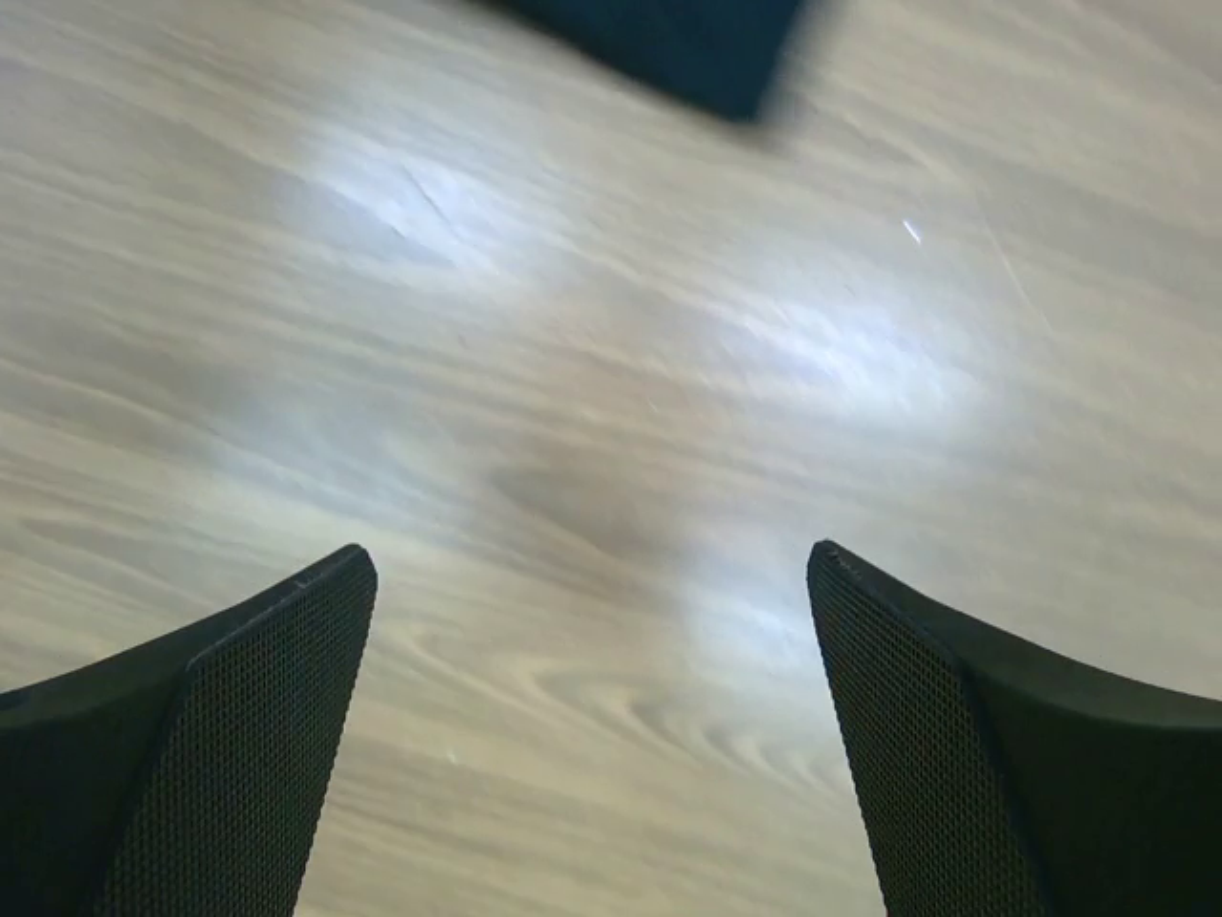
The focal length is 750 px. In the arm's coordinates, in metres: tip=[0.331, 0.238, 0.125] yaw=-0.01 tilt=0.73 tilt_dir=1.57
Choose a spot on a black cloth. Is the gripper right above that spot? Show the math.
Black cloth: pixel (711, 52)
Going straight down, the gripper lands at: (599, 475)
Gap right in the image ≈ 0.037 m
Gap up in the image ≈ 0.135 m
Image right, in the arm's axes = (cos(yaw), sin(yaw)) = (cos(-0.01), sin(-0.01)) = (1.000, -0.010)
Image up, in the arm's axes = (-sin(yaw), cos(yaw)) = (0.010, 1.000)
Move = gap right × image right + gap up × image up = 0.037 × (1.000, -0.010) + 0.135 × (0.010, 1.000) = (0.038, 0.135) m
New position = tip + move = (0.331, 0.238) + (0.038, 0.135) = (0.369, 0.373) m
Distance to move = √(0.038² + 0.135²) = 0.140 m
Lined up (within 0.02 m)? 0.140 ≥ 0.02, so no
